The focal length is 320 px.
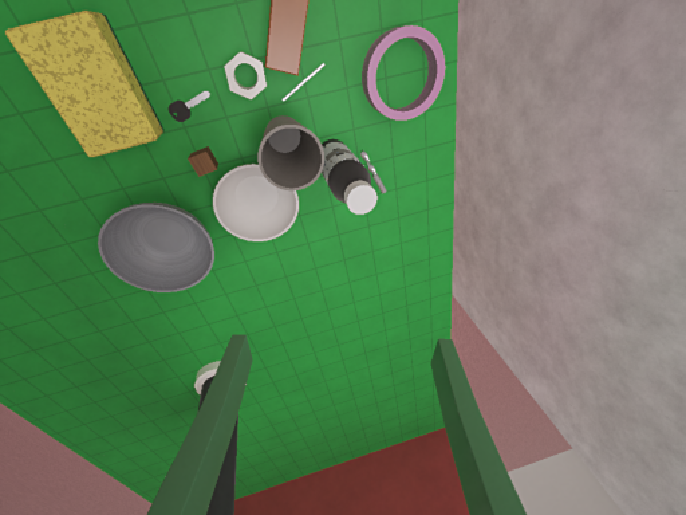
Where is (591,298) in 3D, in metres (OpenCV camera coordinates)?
(0.506, 0.083, 0.657)

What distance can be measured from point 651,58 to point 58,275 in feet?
2.812

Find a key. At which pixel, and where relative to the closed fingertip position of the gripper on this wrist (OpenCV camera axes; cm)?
[185, 107], offset (-17.5, -20.6, 22.1)

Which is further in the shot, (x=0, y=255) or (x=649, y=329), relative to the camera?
(x=649, y=329)

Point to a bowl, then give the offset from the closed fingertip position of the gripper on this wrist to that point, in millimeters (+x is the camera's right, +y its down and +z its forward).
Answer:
[253, 204], offset (-120, -112, 299)

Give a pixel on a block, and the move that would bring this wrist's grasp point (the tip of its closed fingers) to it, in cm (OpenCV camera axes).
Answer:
[202, 161], offset (-16.3, -15.1, 23.7)

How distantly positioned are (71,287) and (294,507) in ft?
2.548

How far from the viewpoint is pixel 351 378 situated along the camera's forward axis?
71.0 centimetres

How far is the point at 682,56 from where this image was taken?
1.339 feet

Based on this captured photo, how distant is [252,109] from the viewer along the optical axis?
1.243 feet

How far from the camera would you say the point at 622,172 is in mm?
524

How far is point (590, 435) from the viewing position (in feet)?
2.552

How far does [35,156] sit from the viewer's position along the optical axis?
1.167 feet

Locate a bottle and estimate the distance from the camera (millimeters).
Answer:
(347,177), 325 millimeters

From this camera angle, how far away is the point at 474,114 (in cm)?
86.4

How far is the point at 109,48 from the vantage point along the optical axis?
294 mm

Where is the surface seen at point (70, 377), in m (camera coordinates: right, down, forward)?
(-0.450, 0.198, 0.532)

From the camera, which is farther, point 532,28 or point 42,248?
point 532,28

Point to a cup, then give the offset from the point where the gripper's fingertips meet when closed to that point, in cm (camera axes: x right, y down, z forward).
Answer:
[290, 154], offset (-6.6, -16.8, 26.5)

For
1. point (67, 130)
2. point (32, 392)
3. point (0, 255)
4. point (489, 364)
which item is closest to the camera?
point (67, 130)

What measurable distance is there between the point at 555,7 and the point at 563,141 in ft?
0.736

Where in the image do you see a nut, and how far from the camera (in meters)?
[236, 83], 0.344 meters

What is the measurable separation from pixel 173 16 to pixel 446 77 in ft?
1.025
